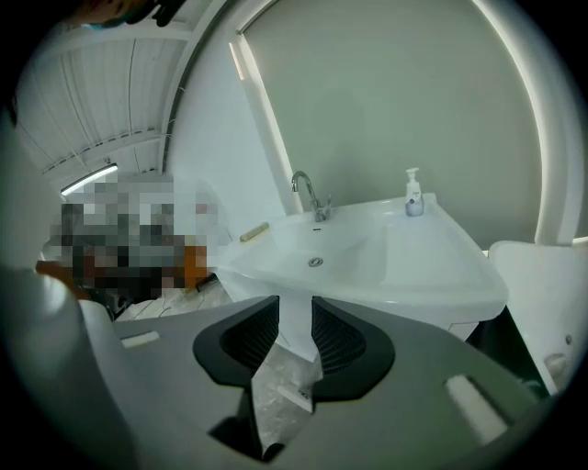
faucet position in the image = x=311, y=195
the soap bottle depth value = 39.0 centimeters.
